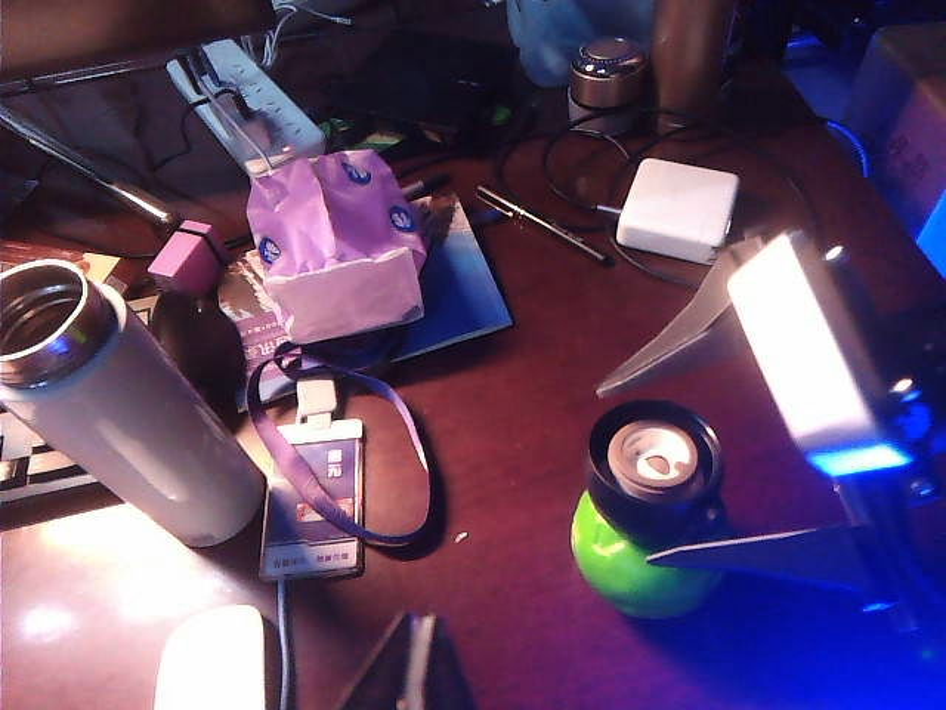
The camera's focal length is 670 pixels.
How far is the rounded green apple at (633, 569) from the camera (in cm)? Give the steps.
Actual size ≈ 7.1 cm
Opposite edges: (571, 530), (694, 608)
Size in the image = √((694 − 571)² + (608 − 530)²) = 146 px
Distance from the camera = focal length × actual size ÷ size in the image = 670 × 7.1 ÷ 146 = 32.6 cm
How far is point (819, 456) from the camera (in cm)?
19.7
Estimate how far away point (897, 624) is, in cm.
24.6
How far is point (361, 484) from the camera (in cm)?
43.7
